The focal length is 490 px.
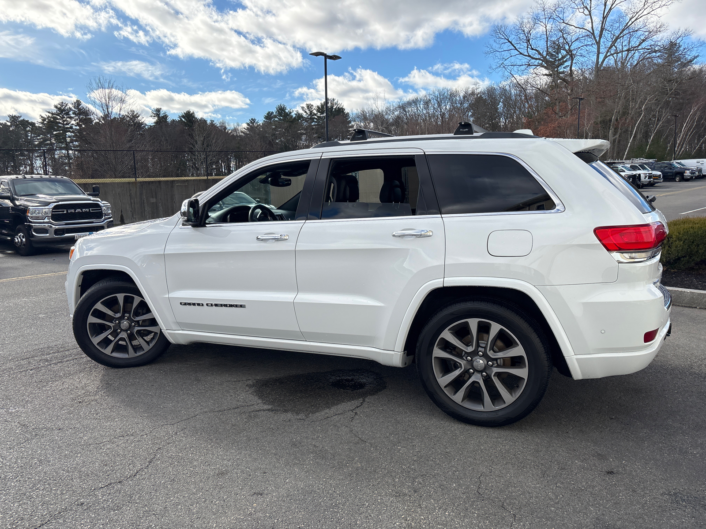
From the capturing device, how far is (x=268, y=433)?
3170 mm

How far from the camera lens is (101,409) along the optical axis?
11.6 feet

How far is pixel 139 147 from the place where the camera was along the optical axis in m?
39.8

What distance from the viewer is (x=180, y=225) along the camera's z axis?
4012 mm

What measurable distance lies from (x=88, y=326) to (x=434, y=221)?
3170 millimetres

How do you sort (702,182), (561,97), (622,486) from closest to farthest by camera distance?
(622,486), (702,182), (561,97)

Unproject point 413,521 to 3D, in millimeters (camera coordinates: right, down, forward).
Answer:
(288, 1222, 2318)

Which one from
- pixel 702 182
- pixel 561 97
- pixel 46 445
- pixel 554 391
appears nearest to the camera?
pixel 46 445

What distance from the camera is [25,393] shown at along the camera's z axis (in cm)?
383

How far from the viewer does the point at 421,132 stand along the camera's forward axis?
57.3 metres

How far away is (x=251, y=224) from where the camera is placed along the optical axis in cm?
377

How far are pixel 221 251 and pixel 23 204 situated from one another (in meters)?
11.5

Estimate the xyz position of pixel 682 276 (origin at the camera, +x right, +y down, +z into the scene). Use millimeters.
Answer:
(4720, 167, 6977)

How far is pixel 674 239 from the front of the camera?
7.15m

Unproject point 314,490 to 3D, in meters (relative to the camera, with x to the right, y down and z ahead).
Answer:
(-0.20, 1.19, 2.56)

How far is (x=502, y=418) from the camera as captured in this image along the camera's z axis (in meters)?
3.13

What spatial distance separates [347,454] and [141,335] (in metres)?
2.41

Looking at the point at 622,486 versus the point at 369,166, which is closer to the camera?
the point at 622,486

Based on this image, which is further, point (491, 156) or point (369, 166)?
point (369, 166)

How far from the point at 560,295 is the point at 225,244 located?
2405 millimetres

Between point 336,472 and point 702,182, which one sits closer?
point 336,472

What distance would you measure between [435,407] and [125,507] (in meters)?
2.05

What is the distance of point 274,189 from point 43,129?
6438 cm
